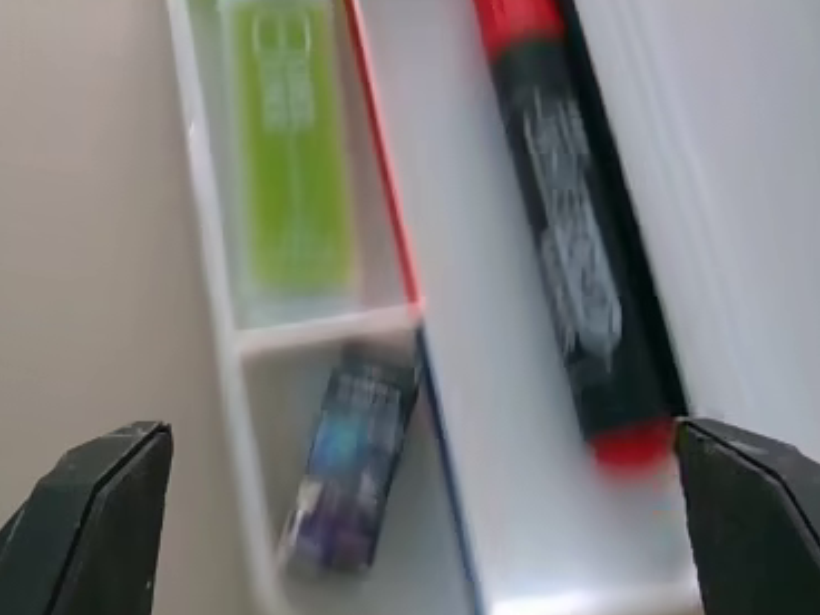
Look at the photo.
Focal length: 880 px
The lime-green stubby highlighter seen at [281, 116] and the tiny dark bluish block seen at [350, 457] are 3 inches apart.
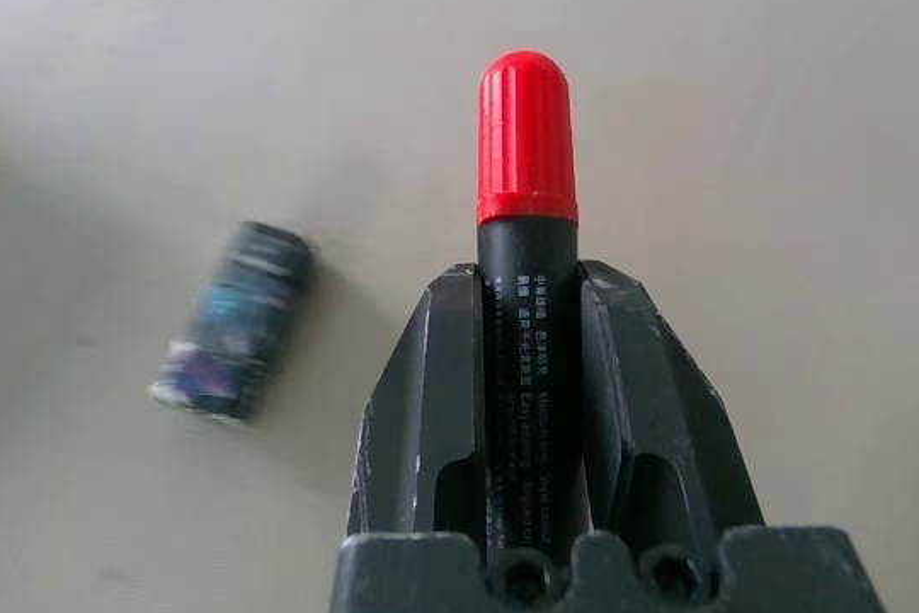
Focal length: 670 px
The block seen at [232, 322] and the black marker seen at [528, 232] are 3 inches apart.
